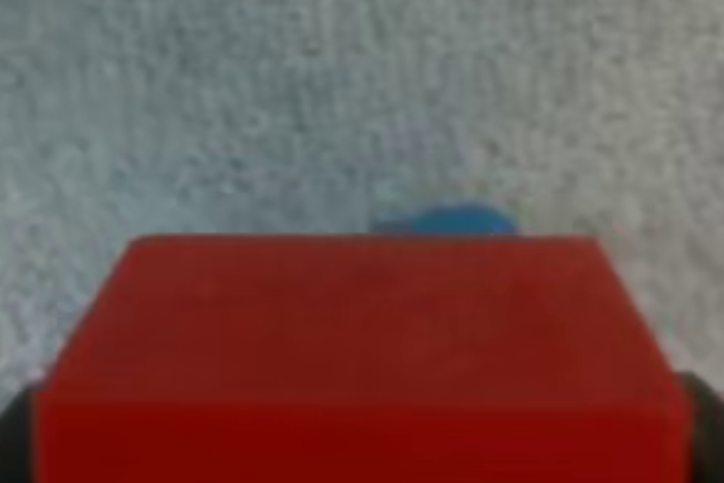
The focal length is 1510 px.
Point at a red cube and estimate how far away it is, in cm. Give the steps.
Position in the image: (301, 432)
Opposite edges: (35, 432), (688, 432)
Size in pixels = 688 - 35 = 653 px
Actual size: about 3.7 cm
Distance = focal length * actual size / size in pixels = 1510 * 3.7 / 653 = 8.6 cm
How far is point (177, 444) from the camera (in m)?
0.086
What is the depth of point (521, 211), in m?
0.186
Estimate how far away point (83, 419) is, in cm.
8.6
